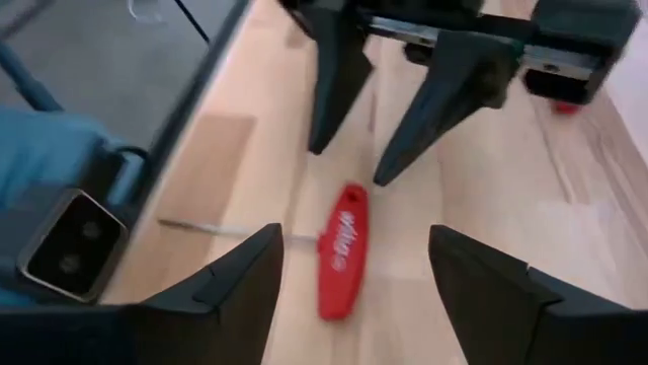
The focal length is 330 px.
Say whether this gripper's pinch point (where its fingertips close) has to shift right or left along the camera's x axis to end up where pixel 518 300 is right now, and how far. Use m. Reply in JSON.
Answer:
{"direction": "right", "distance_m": 0.027}

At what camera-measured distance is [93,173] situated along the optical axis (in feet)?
0.581

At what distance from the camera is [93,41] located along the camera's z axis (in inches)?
58.15

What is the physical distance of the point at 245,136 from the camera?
234 millimetres

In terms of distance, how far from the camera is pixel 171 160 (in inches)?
8.78

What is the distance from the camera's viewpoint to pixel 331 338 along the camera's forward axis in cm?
15.7

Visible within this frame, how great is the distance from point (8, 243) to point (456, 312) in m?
0.178

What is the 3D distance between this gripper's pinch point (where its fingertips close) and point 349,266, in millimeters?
58

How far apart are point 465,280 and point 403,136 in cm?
8.9

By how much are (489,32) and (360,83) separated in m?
0.080

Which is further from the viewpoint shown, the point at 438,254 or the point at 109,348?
the point at 438,254

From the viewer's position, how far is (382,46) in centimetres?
29.0

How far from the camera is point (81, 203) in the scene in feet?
0.522

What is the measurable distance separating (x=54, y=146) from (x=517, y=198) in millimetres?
270

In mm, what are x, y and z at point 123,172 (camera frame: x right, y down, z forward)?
(-134, -7, 212)

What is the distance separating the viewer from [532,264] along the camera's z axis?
0.573ft

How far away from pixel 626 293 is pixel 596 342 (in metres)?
0.165

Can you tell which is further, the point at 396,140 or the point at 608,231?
the point at 608,231

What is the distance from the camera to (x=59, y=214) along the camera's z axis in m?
0.149

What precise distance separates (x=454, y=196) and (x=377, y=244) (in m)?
0.059

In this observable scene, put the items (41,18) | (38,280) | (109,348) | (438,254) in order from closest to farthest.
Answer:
(109,348) < (438,254) < (38,280) < (41,18)

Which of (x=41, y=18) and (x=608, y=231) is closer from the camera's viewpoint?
(x=608, y=231)

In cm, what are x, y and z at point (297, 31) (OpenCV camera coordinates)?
(-2.9, -14.3, 30.7)

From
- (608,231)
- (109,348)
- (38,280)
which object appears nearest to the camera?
(109,348)

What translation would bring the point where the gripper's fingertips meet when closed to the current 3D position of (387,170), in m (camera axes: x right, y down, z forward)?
(0.019, -0.025, 0.053)

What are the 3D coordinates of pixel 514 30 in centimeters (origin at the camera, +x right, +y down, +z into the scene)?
(8.3, -6.8, 14.4)

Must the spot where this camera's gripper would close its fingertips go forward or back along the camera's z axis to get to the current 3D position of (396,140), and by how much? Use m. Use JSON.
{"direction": "forward", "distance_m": 0.050}
